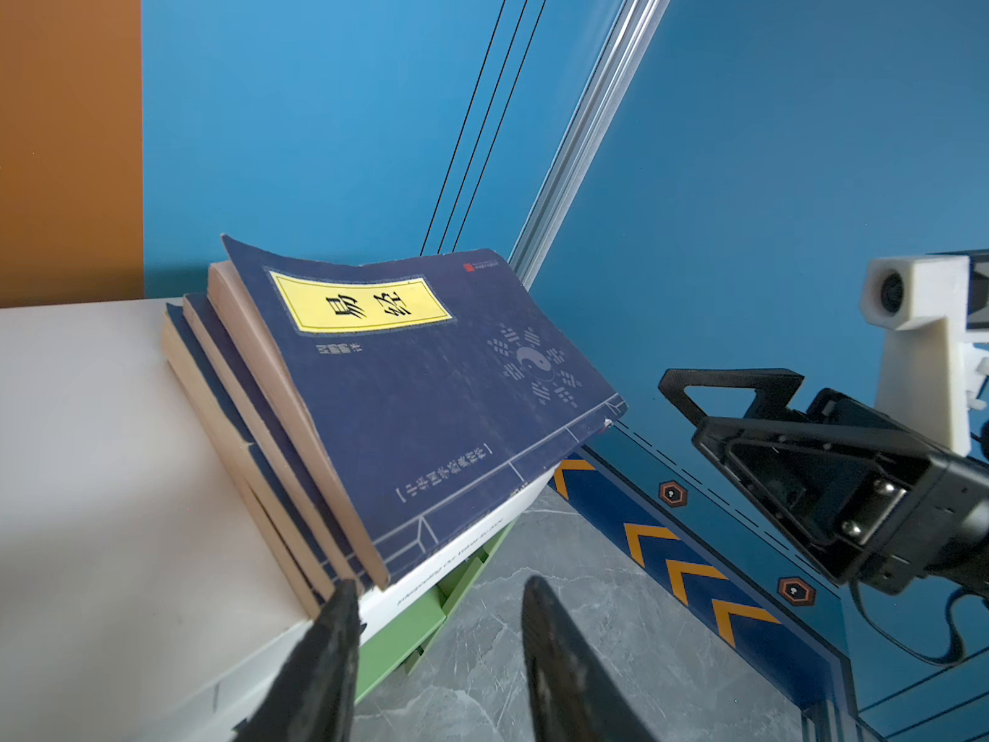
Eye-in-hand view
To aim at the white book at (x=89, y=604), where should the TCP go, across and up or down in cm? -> left: 9.5, down: 1.8
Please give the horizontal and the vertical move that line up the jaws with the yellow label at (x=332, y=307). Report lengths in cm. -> left: 4.5, up: 2.8
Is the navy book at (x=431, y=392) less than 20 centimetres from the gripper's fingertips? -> yes
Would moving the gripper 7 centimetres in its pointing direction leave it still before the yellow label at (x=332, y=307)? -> yes
